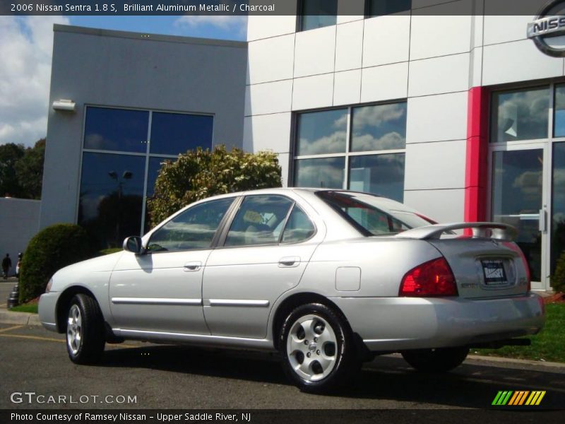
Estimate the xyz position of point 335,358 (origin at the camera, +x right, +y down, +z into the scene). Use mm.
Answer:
(369, 1014, 4805)

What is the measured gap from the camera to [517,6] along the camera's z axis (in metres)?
11.7

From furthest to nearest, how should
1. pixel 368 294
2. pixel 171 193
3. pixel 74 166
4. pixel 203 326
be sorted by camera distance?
pixel 74 166 → pixel 171 193 → pixel 203 326 → pixel 368 294

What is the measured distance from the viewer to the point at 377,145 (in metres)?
13.6

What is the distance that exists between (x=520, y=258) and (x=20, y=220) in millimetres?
36909

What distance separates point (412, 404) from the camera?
4789 mm

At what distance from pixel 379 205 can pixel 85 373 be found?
9.75 feet

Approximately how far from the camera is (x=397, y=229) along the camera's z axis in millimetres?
5391

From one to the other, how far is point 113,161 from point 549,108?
10646 millimetres

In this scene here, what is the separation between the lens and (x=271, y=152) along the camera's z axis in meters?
12.6

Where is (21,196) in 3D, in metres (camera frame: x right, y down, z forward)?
(-27.44, -1.67, 73.00)

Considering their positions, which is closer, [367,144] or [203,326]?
[203,326]

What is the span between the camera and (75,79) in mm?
17344

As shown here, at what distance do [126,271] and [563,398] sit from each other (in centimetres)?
383

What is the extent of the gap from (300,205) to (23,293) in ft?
32.0

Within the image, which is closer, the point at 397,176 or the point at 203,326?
the point at 203,326

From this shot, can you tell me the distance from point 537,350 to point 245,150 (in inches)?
371

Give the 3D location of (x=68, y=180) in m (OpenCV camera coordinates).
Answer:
(-5.38, -0.79, 17.44)

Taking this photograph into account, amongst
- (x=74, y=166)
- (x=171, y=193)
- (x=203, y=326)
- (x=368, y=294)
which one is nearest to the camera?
(x=368, y=294)

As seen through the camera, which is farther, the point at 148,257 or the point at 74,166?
the point at 74,166

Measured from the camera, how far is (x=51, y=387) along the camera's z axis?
545 centimetres

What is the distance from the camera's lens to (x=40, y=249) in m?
13.6

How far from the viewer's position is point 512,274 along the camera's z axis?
509 cm
